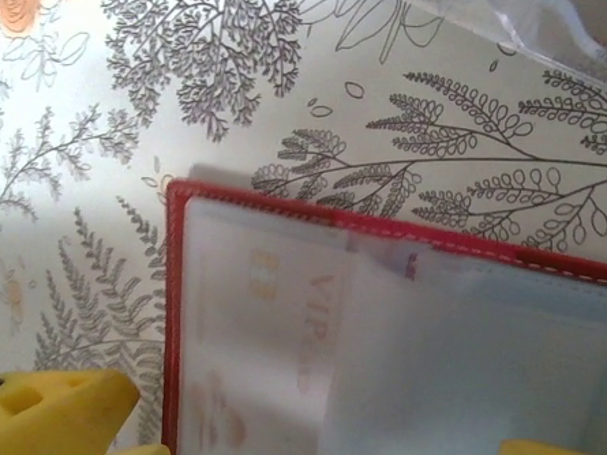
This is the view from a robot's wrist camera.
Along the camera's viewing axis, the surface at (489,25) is 0.10 metres out.
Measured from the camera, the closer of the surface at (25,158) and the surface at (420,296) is the surface at (420,296).
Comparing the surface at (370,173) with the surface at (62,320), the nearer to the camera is the surface at (370,173).
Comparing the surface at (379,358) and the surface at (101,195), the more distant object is the surface at (101,195).
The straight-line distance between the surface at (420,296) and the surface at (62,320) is 0.17 metres.
